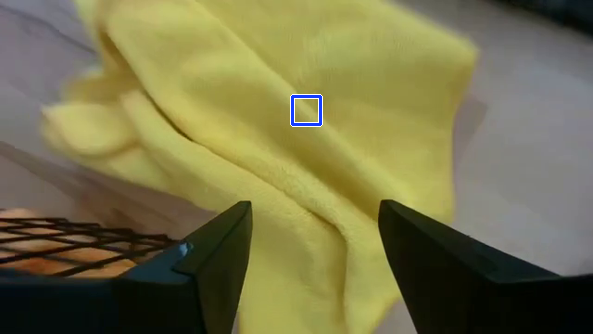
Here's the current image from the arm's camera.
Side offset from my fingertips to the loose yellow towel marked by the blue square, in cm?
left: 0.4 cm
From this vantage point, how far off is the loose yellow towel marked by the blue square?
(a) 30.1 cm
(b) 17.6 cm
b
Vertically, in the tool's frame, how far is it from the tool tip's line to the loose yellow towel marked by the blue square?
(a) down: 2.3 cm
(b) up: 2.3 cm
b
